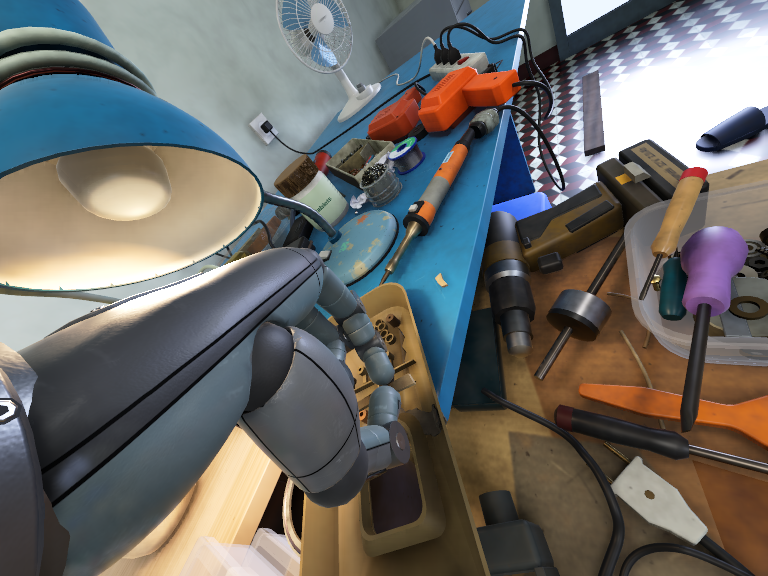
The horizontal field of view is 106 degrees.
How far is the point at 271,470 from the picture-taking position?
310 millimetres

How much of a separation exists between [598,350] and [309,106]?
1410 millimetres

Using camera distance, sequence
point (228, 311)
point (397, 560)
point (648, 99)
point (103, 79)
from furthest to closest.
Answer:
point (648, 99)
point (397, 560)
point (103, 79)
point (228, 311)

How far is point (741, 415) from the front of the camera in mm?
181

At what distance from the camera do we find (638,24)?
5.618 feet

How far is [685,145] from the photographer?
1063 millimetres

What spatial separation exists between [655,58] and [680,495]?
2.149 metres

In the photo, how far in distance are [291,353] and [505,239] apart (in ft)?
1.013

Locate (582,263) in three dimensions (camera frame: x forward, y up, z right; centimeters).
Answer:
(31.5, 2.7, 21.6)

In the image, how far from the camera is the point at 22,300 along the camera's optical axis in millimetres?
583

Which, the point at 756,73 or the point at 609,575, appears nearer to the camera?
the point at 609,575

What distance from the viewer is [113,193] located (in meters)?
0.147

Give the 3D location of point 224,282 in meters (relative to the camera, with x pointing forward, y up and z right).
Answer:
(0.085, 0.002, -0.047)

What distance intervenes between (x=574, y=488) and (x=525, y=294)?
0.160 meters

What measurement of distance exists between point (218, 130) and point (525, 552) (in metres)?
1.190

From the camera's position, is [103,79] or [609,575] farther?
[609,575]

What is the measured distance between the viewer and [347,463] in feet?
0.328

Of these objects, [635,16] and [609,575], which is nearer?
[609,575]

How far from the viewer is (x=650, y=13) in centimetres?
170.1

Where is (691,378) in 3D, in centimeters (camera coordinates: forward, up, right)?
(15.9, -5.0, 16.9)

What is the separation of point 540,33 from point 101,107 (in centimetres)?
270.2

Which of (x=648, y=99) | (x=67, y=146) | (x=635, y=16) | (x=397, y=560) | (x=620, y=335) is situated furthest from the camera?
(x=635, y=16)

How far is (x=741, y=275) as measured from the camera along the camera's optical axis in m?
0.224
